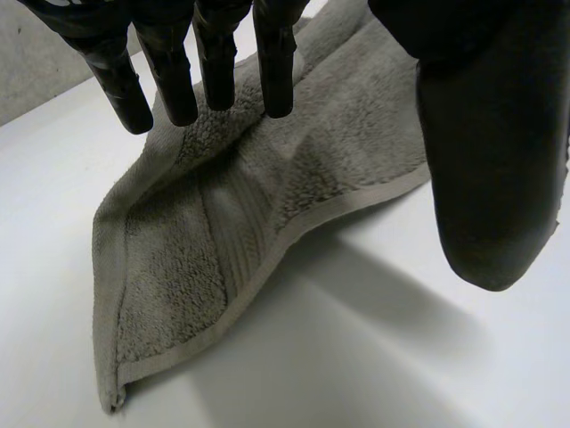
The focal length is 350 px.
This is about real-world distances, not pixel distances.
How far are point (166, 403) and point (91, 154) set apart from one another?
28.1 centimetres

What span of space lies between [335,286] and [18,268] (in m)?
0.214

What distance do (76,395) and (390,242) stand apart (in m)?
0.148

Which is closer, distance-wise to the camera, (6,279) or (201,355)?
(201,355)

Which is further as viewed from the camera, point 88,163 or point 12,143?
point 12,143

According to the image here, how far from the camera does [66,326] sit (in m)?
0.177

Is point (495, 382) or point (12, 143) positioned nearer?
point (495, 382)

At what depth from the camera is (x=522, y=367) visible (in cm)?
11.0

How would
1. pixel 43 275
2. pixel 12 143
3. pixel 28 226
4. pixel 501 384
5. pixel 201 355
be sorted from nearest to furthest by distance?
pixel 501 384
pixel 201 355
pixel 43 275
pixel 28 226
pixel 12 143

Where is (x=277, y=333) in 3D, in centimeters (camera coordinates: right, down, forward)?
(-0.3, 4.6, 13.7)

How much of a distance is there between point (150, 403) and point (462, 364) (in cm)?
11.4

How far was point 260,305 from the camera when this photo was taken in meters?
0.147

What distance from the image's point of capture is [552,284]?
0.124 metres

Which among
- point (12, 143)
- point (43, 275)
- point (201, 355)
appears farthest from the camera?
point (12, 143)

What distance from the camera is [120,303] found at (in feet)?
0.523

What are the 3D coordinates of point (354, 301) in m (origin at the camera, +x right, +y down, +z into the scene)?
(0.027, 0.033, 0.137)

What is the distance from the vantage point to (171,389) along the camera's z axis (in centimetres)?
13.3

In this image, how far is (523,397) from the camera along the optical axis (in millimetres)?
105

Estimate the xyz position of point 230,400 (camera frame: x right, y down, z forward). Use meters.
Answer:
(-0.020, 0.066, 0.124)

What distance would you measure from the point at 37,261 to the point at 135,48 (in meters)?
0.533

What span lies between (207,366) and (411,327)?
7.9cm

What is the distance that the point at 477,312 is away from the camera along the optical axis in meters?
0.124

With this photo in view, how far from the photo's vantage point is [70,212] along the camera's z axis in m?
0.264
